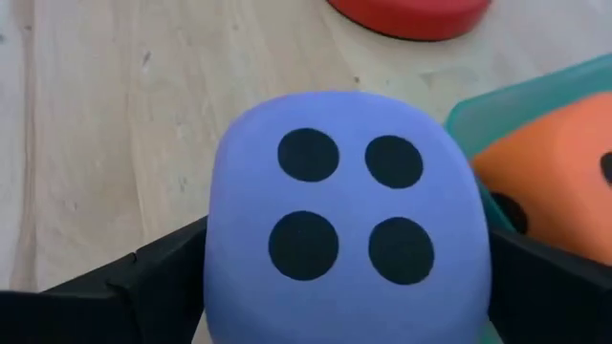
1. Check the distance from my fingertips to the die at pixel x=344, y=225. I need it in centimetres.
Close to 2.8 centimetres.
